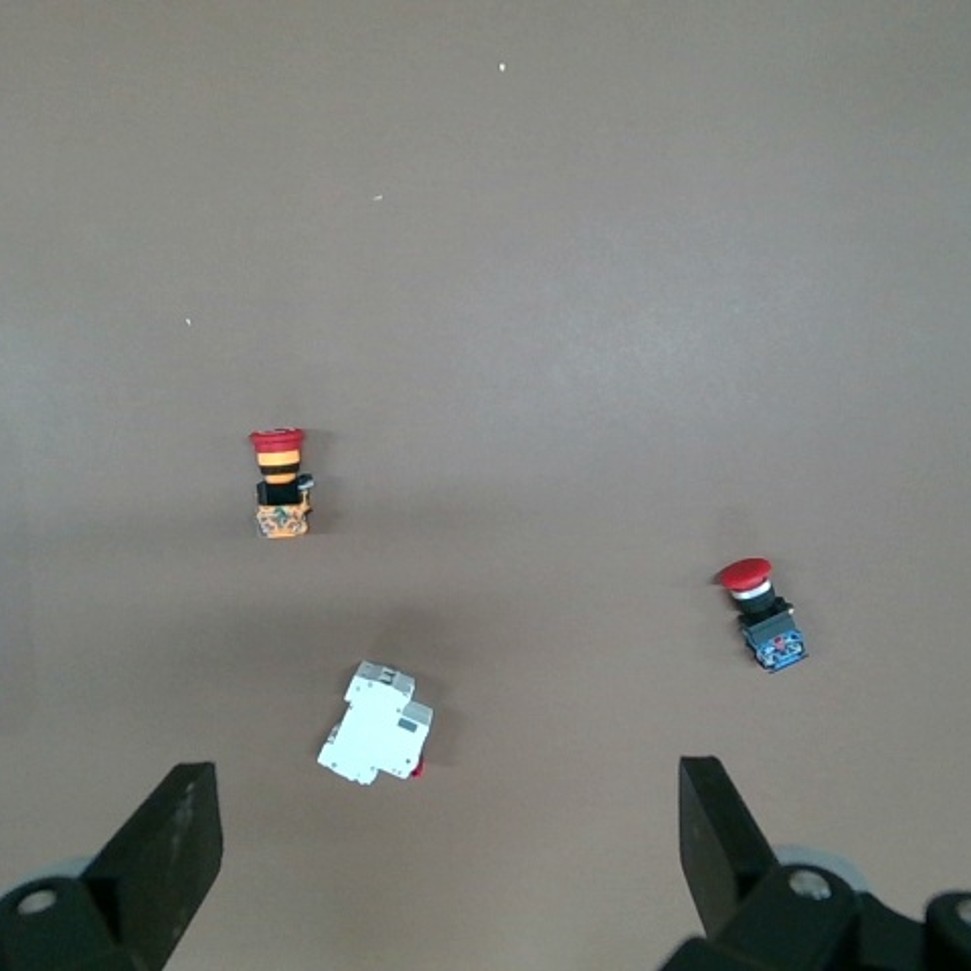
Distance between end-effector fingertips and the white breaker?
about 429 mm
